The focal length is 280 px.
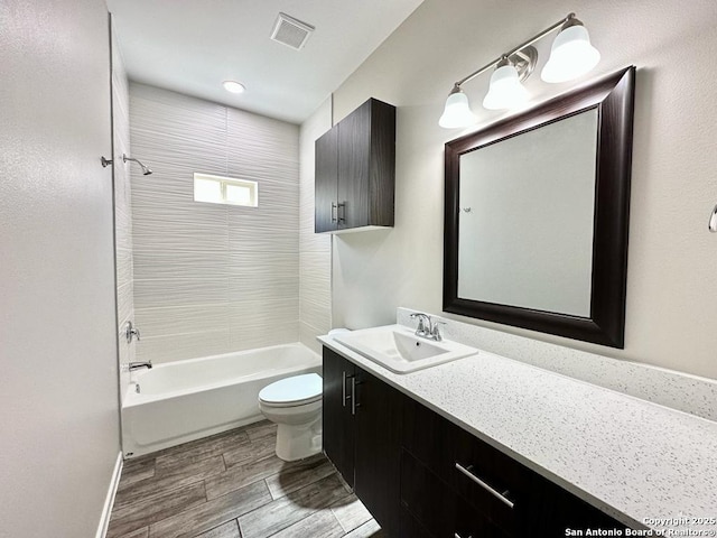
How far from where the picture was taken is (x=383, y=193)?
1775 millimetres

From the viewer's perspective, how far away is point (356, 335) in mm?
1627

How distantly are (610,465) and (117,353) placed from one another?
2.40 m

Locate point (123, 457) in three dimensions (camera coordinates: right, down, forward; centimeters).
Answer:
(-156, 125, 188)

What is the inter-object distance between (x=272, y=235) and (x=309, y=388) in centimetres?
170

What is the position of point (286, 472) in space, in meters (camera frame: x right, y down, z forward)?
(-0.44, 1.25, 1.74)

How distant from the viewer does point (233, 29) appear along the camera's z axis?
1779 millimetres

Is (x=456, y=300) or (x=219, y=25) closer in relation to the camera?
(x=456, y=300)

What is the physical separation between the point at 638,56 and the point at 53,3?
1904mm

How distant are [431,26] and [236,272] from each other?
2.50 metres

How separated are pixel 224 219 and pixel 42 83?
195 centimetres

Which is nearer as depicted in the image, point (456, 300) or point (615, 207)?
point (615, 207)

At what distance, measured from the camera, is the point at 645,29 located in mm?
872

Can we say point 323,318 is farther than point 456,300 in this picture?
Yes

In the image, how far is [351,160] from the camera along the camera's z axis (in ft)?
6.11

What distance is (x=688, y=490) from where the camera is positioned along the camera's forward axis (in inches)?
21.3

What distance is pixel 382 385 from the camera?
1.14 m

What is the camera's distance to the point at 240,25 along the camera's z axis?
1744 millimetres

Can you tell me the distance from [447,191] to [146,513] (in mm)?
2285

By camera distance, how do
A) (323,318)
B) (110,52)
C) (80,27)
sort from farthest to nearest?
(323,318) → (110,52) → (80,27)

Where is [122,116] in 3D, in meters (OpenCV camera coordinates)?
(-1.76, -1.14, 2.11)

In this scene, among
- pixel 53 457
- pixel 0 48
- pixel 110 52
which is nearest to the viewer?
pixel 0 48

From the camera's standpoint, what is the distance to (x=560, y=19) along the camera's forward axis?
105 cm
